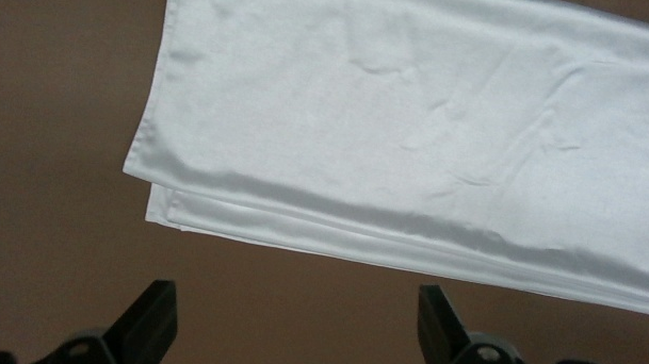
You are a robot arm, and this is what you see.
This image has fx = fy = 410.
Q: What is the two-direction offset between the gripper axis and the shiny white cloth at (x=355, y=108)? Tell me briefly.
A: The offset is 4.8 cm right and 8.0 cm up.
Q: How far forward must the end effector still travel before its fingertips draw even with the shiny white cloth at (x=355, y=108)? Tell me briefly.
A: 34.5 cm in the pointing direction.
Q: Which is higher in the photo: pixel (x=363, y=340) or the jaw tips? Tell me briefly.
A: In the photo, the jaw tips appear higher than pixel (x=363, y=340).
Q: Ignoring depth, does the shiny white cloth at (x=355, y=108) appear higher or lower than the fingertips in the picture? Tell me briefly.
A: The shiny white cloth at (x=355, y=108) is higher in the picture.
